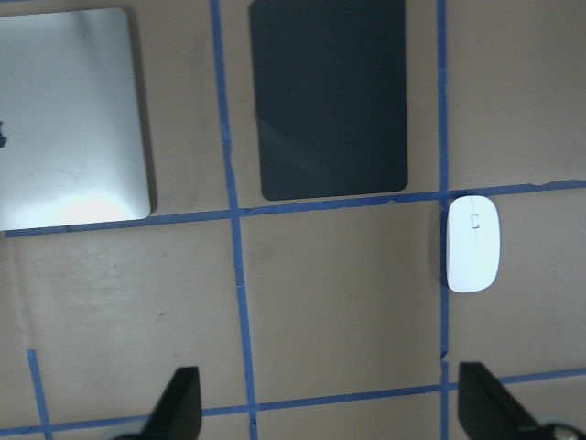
Give your best guess for how wide the mouse at pixel x=472, y=243 is.
A) 6.3 cm
B) 12.9 cm
C) 9.0 cm

A) 6.3 cm

How long would the mouse at pixel x=472, y=243 be if I held it up to a ruler?
A) 7.4 cm
B) 3.1 cm
C) 11.4 cm
D) 4.8 cm

C) 11.4 cm

